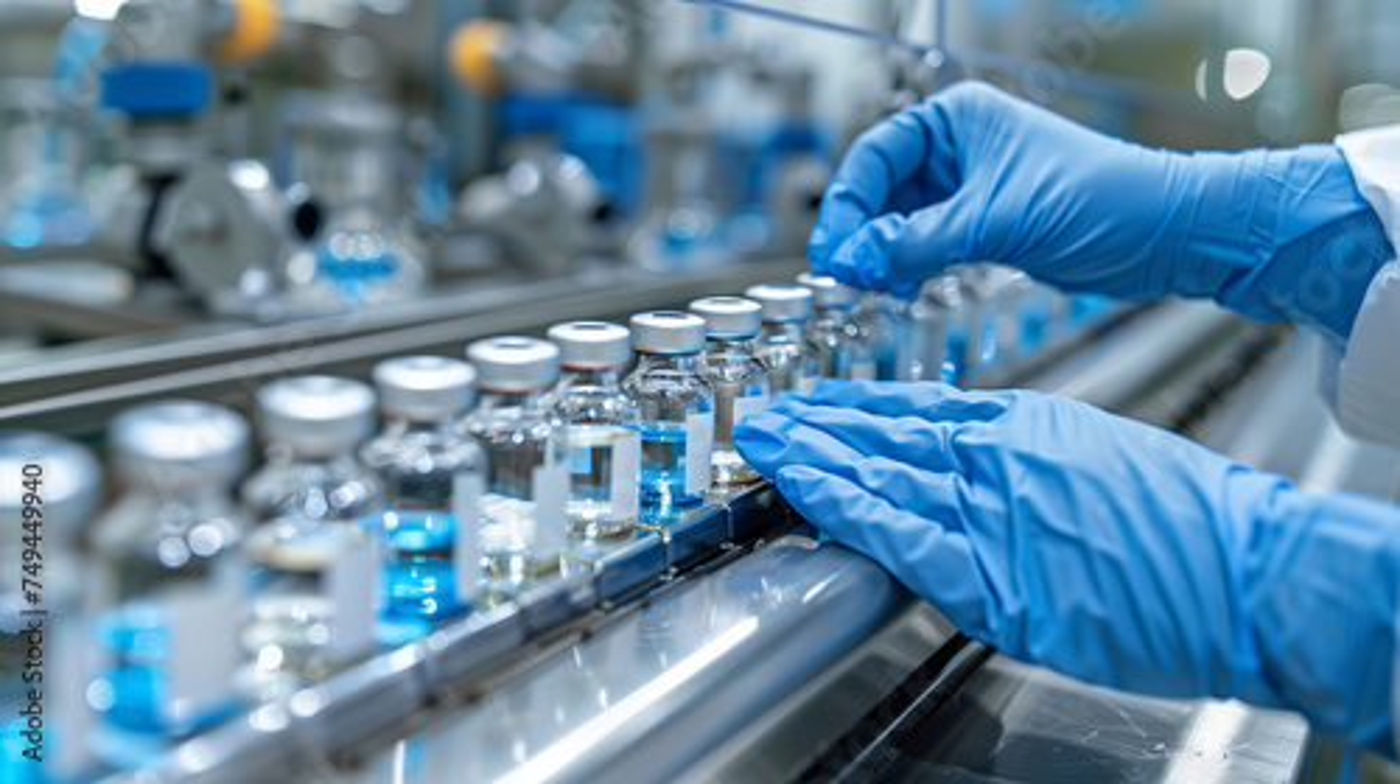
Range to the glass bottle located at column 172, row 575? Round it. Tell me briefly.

It's roughly 26cm from the lens.

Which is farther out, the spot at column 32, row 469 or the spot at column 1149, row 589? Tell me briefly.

I'd go with the spot at column 1149, row 589.

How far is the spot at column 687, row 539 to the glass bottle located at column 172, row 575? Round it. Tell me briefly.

Around 12cm, point to point.

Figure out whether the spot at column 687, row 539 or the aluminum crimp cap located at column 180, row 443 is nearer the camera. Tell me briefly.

I'd say the aluminum crimp cap located at column 180, row 443.

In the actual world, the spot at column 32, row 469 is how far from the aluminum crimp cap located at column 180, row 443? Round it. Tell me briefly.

About 2cm, straight-line.

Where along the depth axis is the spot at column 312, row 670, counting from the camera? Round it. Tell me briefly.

The spot at column 312, row 670 sits about 28cm away.

